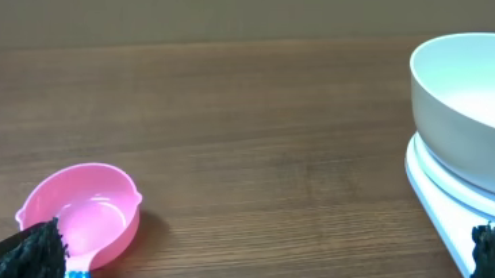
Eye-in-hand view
**Would tapping the pink scoop at <89, 195> from the right move it closer to the middle of the image?**
No

**If this photo were flipped horizontally, which side would the pink scoop at <89, 195> be on, right or left?**
Right

